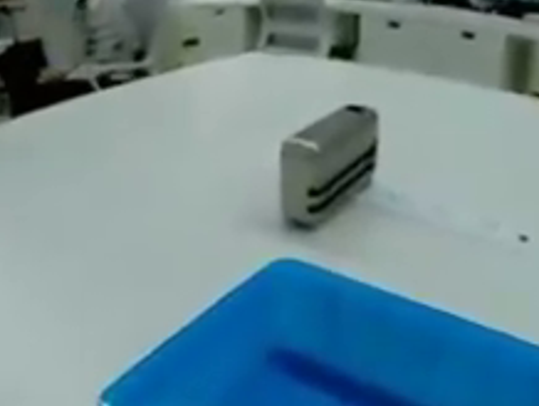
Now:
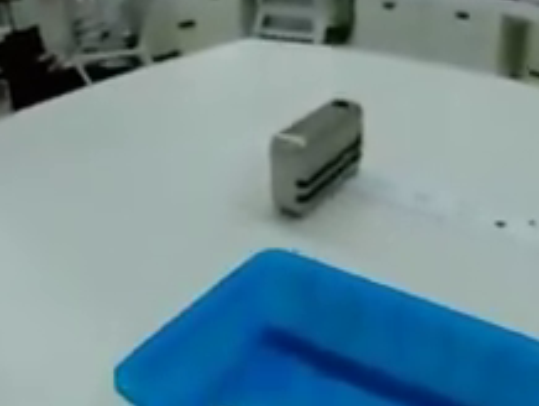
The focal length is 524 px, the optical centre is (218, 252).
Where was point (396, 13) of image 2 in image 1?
[401, 32]
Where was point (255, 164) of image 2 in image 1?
[263, 176]
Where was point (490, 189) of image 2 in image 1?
[511, 203]
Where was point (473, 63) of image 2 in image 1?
[480, 81]
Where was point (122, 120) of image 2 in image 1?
[122, 128]
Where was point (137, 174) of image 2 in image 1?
[136, 182]
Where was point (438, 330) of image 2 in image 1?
[476, 352]
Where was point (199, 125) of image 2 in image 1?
[203, 133]
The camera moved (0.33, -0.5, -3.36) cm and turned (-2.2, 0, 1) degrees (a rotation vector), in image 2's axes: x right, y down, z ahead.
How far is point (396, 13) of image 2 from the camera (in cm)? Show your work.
Same point in image 1: (401, 32)
Lens distortion: too large to triangulate
Depth by eye ~ 234.9 cm
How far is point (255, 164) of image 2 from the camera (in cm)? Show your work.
Same point in image 1: (263, 176)
Lens distortion: small
Without the rotation = (263, 176) rotated by (2.2, 0, -1) degrees = (262, 155)
Shift in y = 155 - 164 = -9 px, too small to triangulate
Depth by eye ~ 50.7 cm
